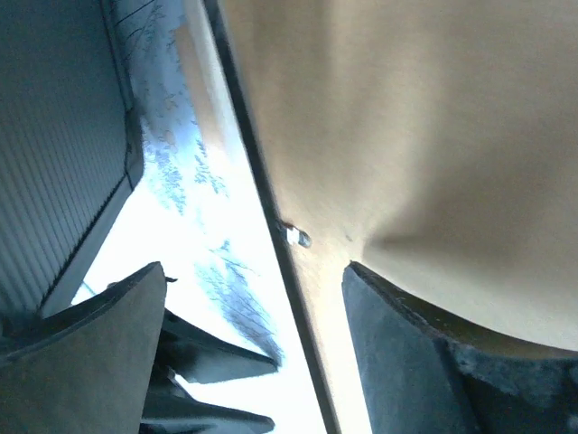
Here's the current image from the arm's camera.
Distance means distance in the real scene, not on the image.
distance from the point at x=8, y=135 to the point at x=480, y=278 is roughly 6.6 inches
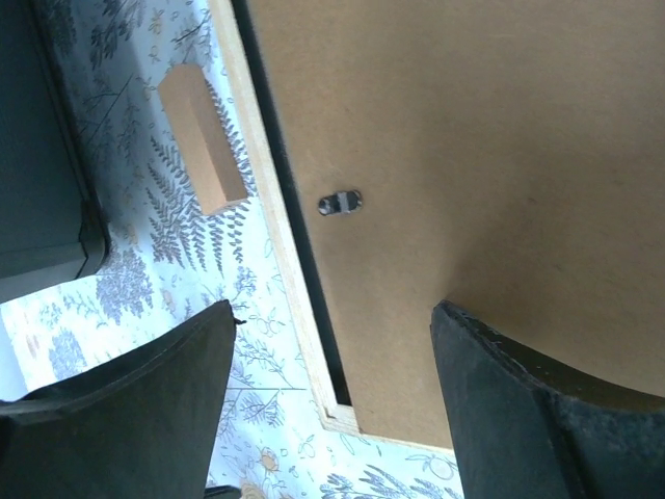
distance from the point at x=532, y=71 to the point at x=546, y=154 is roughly 0.8 inches
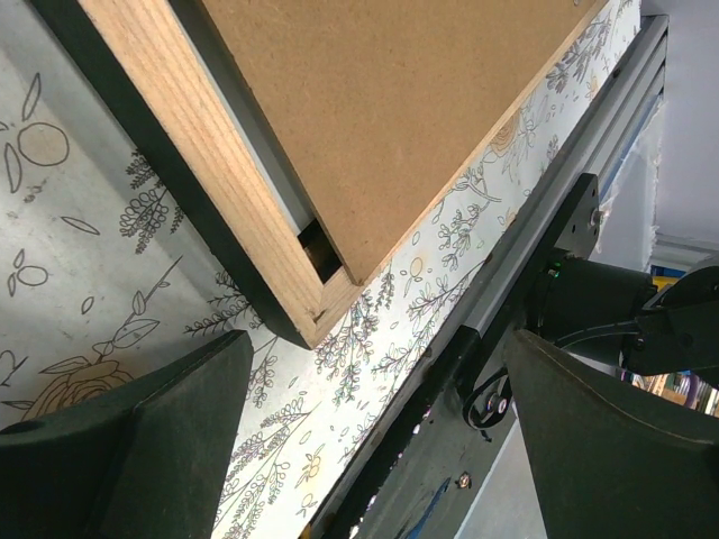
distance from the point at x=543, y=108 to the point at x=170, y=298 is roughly 9.5 inches
